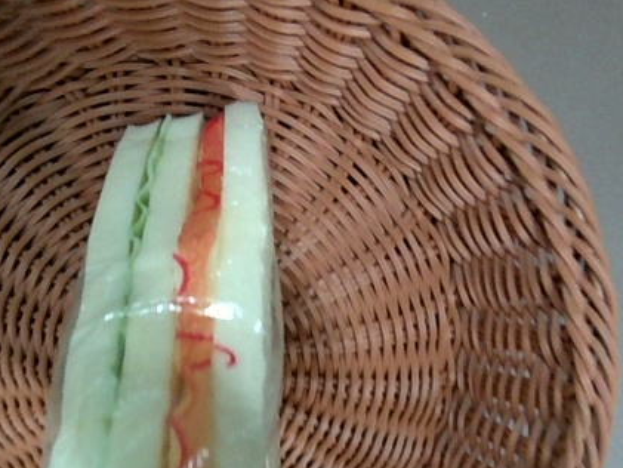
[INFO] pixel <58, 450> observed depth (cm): 11.8
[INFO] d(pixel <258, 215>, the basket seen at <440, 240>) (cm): 8.8
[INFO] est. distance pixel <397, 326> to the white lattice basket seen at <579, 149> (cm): can't see any white lattice basket
